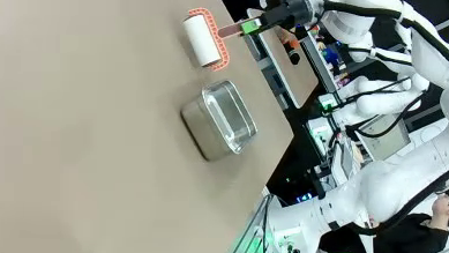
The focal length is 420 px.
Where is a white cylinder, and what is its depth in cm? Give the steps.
Pixel: (196, 24)
Endpoints: (191, 16), (212, 64)
Size in pixels = sqrt((212 - 191)^2 + (64 - 16)^2) = 52 px
Physical size ≈ 10.7 cm
Distance = focal length * physical size / size in pixels = 420 * 10.7 / 52 = 86.4 cm
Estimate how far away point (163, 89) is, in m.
0.69
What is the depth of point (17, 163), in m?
0.38
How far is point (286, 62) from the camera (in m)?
2.39
